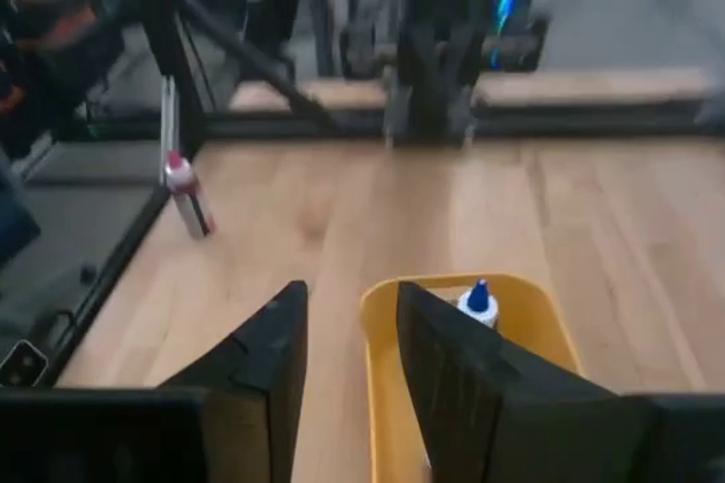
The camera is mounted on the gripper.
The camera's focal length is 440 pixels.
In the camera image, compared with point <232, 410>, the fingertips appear higher.
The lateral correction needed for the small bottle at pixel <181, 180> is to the left.
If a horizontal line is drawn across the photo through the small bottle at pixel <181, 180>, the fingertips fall below it.
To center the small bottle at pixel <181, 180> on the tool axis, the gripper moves 15.6 cm to the left and 5.2 cm down.
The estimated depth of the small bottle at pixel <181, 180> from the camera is 48.7 cm.
